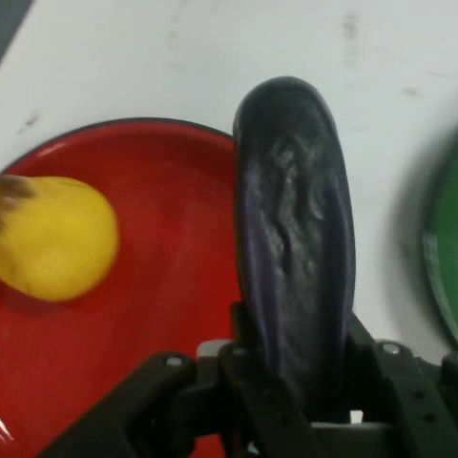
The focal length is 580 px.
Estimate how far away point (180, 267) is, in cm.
35.7
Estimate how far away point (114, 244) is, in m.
0.341
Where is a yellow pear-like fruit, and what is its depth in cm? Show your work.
Position in the image: (47, 238)
Edges: (40, 298), (44, 176)
Span in pixels = sqrt((44 - 40)^2 + (298 - 176)^2) = 122 px
Actual span: about 6.9 cm
Distance from the camera = focal length * actual span / span in pixels = 580 * 6.9 / 122 = 32.8 cm
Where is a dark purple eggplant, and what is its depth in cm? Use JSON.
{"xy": [294, 238], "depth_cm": 14.9}
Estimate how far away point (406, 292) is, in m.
0.342
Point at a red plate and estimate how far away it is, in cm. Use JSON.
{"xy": [166, 316], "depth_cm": 35.1}
